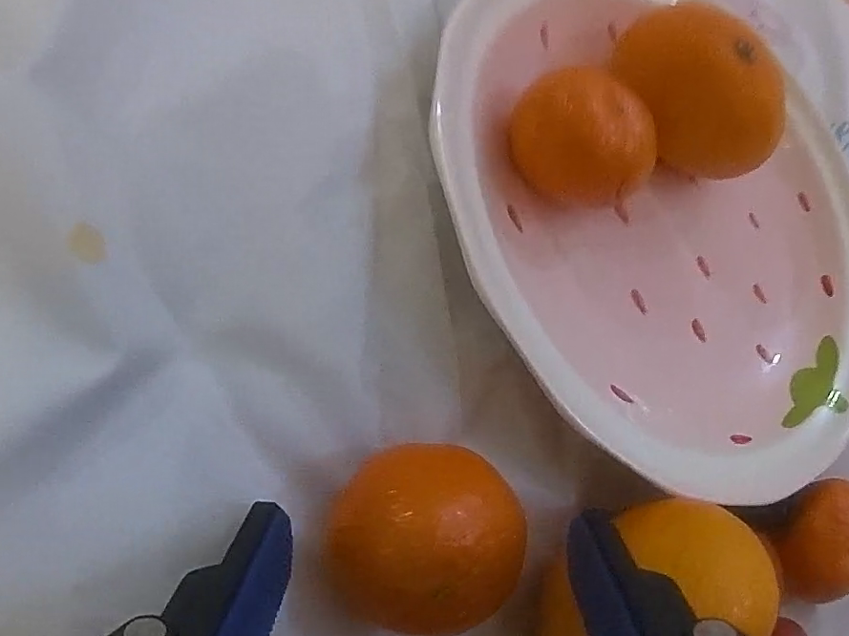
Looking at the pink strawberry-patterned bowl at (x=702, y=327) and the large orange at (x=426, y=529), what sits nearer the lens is the large orange.
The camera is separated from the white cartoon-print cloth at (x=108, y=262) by 11.6 cm.
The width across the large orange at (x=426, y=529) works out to 4.3 cm.
